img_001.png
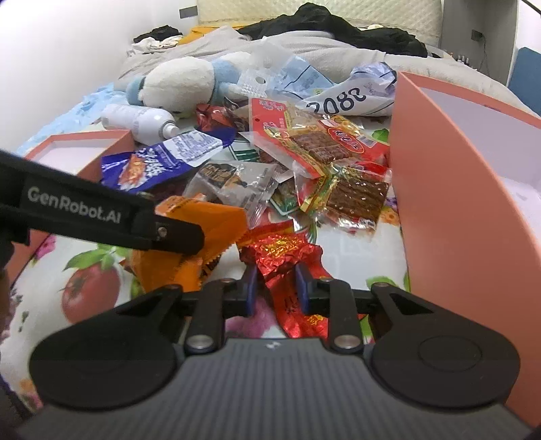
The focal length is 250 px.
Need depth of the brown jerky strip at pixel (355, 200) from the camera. Approx. 23.3 centimeters
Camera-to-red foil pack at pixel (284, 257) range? Approx. 15.0 centimeters
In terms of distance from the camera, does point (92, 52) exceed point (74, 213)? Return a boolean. True
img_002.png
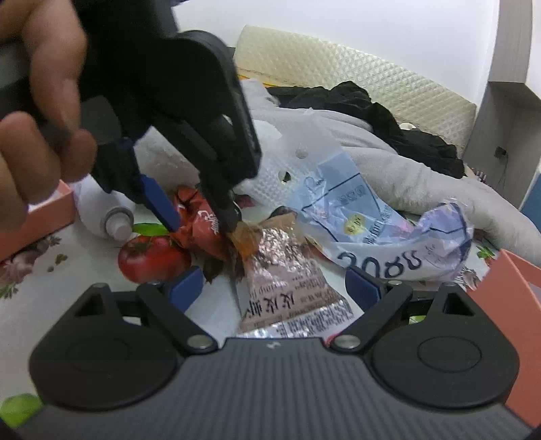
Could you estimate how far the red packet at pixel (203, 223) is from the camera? Approx. 21.3 centimeters
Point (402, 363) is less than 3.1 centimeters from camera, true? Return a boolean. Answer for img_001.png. False
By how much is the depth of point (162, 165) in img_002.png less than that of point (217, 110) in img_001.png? 10.8 centimeters
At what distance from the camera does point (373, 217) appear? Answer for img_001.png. Approx. 22.5 centimeters
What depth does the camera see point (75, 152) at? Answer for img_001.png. Approx. 36.8 centimeters
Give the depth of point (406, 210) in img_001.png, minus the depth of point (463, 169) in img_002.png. -43.0 centimeters
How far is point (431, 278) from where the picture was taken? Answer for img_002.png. Approx. 27.2 centimeters
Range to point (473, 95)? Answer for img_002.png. Approx. 130.2 centimeters
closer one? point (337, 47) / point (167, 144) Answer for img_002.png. Point (167, 144)
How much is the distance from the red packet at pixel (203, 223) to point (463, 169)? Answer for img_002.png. Approx. 80.9 centimeters
